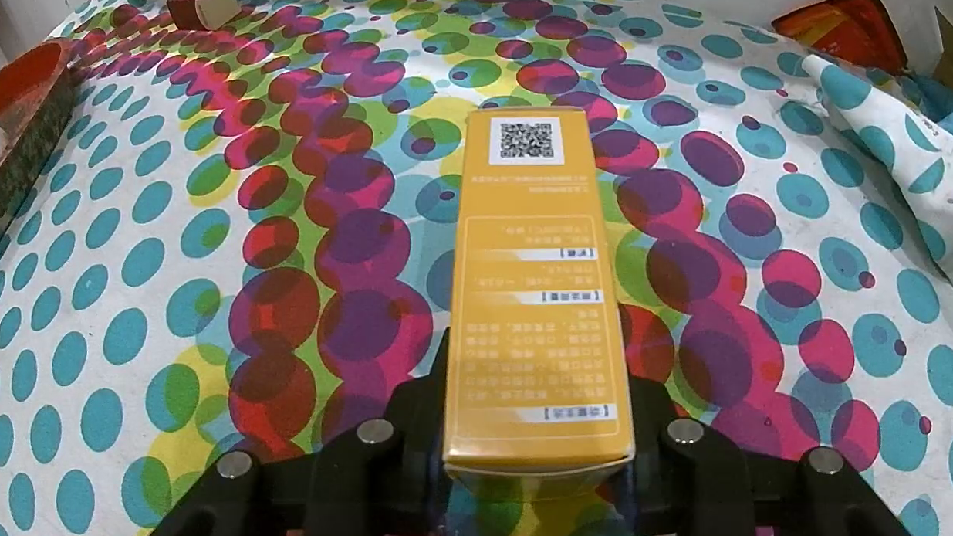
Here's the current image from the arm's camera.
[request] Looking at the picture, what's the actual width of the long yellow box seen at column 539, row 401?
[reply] Around 0.029 m.
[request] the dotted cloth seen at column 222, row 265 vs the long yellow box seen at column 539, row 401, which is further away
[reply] The dotted cloth.
